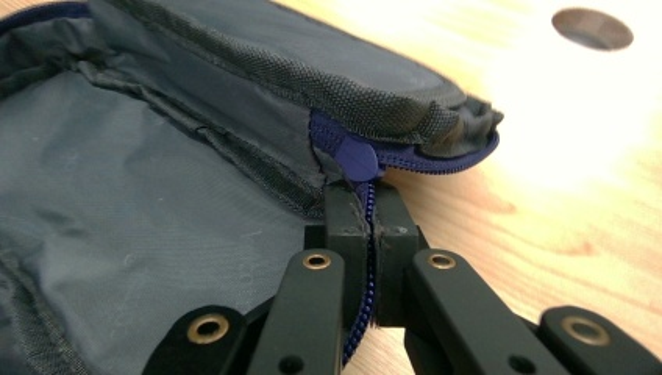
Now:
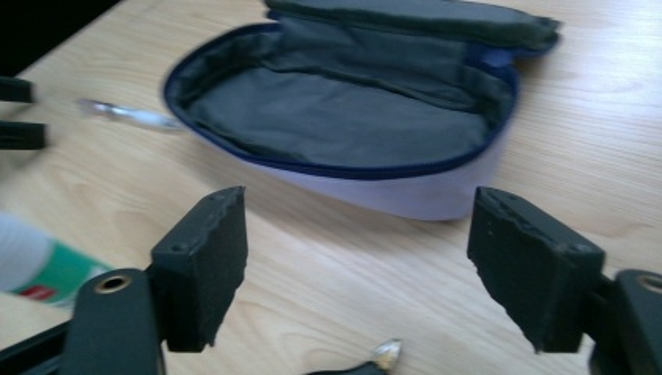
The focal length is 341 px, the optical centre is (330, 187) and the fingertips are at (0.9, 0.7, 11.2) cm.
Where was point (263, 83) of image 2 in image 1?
[69, 103]
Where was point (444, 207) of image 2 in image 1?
out of view
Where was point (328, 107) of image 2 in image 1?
[135, 169]
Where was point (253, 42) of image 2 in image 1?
[56, 33]
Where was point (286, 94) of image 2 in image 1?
[91, 132]
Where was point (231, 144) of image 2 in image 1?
out of view
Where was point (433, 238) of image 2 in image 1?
out of view
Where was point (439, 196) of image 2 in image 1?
out of view
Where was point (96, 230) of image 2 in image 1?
out of view
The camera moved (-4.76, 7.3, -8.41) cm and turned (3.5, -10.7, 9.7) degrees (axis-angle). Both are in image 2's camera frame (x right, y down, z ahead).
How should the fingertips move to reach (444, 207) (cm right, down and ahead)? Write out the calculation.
Same point in image 1: out of view, so can't triangulate
Depth ~ 17.4 cm
Right of the camera = (x - centre x) * depth / focal length = (444 - 330) * 17.4 / 341 = 5.8 cm
Down from the camera = (y - centre y) * depth / focal length = (207 - 187) * 17.4 / 341 = 1.0 cm
Offset = (right, down, depth) - fingertips = (5.8, 1.0, 17.4) - (0.9, 0.7, 11.2) = (4.9, 0.3, 6.2) cm
If I closed now, would that point be between the fingertips? no
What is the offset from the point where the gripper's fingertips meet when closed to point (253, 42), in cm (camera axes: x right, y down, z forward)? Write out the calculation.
Same point in image 1: (56, 33)
Lens distortion: small
Without the rotation = (56, 33) rotated by (-3.5, 10.7, -9.7) degrees = (135, 110)
Disparity in x = 135 - 253 = -118 px
Pixels from centre = 135 - 330 = -195 px
Depth = (focal length * move right - pixels from centre * move ahead) / disparity = (341 * (-4.76) - (-195) * (-8.41)) / (-118) = (-1623.16 - 1639.95) / (-118) = -3263.11 / (-118) = 27.7 cm
Right of the camera = (x - centre x) * depth / focal length = (253 - 330) * 27.7 / 341 = -6.3 cm
Down from the camera = (y - centre y) * depth / focal length = (42 - 187) * 27.7 / 341 = -11.8 cm
Offset = (right, down, depth) - fingertips = (-6.3, -11.8, 27.7) - (0.9, 0.7, 11.2) = (-7.2, -12.5, 16.5) cm
If I closed now, would that point be between the fingertips? no
